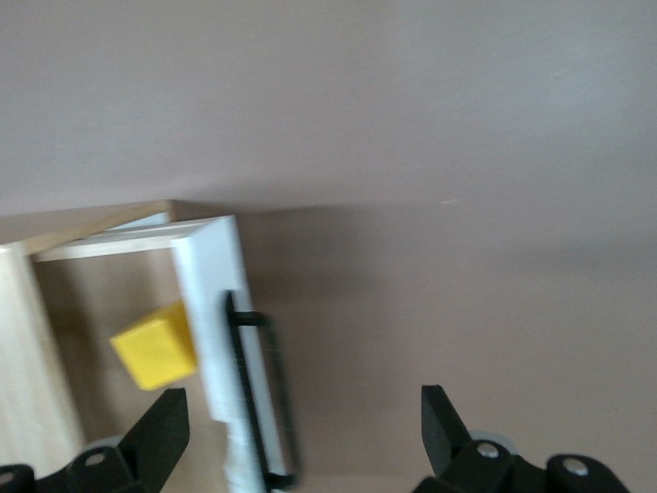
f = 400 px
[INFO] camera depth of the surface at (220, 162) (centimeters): 43.7
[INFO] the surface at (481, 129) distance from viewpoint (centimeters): 39.3
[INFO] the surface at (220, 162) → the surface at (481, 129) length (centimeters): 27.7
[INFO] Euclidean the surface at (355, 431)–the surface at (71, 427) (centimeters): 32.3
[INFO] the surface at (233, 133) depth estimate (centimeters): 42.7
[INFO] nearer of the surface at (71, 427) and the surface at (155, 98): surface at (71, 427)
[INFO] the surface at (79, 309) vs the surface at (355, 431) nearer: surface at (79, 309)
